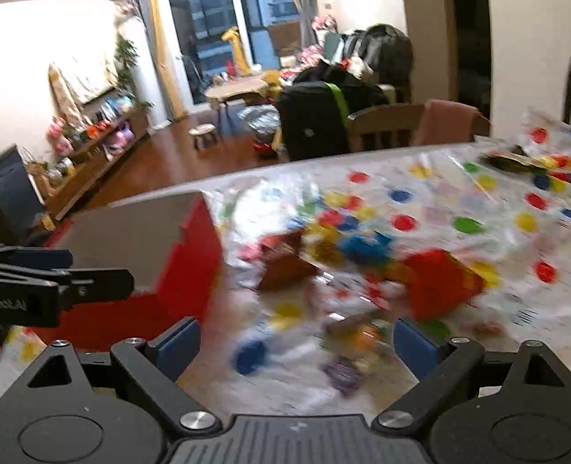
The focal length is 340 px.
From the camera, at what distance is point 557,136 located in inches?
21.52

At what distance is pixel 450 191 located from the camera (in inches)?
21.91

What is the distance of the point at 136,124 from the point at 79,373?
15.023 ft

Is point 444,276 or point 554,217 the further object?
point 554,217

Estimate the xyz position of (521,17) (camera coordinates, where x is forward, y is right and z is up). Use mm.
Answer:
(731, 756, 710)

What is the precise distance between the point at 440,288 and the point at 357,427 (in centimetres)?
31.7

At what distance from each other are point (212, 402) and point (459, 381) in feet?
1.023

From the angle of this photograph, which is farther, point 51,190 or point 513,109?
point 51,190

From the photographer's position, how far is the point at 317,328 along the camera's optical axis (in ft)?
1.207

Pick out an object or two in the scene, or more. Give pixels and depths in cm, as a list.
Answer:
- red packet (441,282): 33.4 cm

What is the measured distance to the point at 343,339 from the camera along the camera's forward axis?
35.7cm

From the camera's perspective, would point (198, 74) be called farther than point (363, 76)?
Yes

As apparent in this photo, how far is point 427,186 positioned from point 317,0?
185.13 inches

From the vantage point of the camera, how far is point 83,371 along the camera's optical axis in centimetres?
6.7

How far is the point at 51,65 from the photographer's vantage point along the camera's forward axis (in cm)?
255.2

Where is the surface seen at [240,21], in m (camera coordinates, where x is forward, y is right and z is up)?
(4.210, -0.671, 3.063)

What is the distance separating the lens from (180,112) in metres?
4.725

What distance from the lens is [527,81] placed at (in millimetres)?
827
